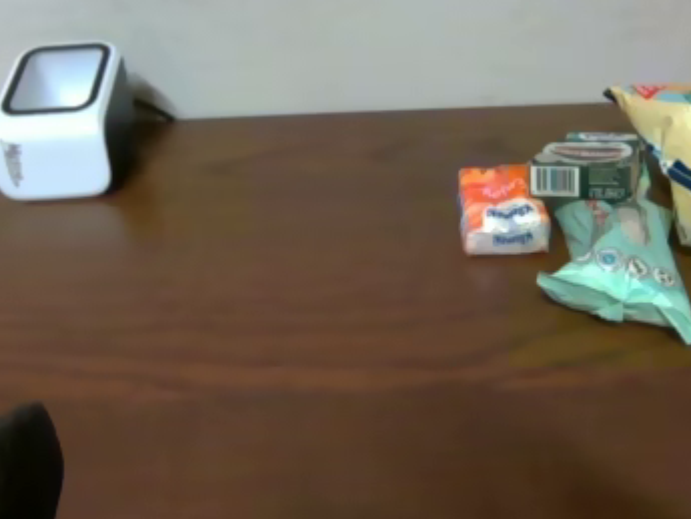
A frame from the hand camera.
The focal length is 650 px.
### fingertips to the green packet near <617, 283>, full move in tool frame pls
Go 12.5 centimeters to the right, 10.3 centimeters down and 22.1 centimeters forward.

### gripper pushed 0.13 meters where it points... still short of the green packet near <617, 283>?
Yes.

